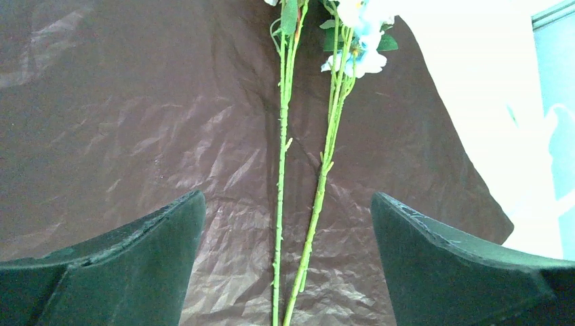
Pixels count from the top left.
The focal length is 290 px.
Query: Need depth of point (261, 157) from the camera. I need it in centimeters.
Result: I'd say 30.4 centimeters.
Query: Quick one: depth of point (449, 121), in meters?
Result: The camera is 0.474 meters from point (449, 121).
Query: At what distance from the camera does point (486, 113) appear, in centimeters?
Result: Depth: 54.4 centimeters.
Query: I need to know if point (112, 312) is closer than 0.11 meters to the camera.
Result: yes
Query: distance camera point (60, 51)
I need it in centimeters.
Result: Its depth is about 23.1 centimeters.
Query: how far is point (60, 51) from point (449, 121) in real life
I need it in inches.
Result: The distance is about 20.0 inches.
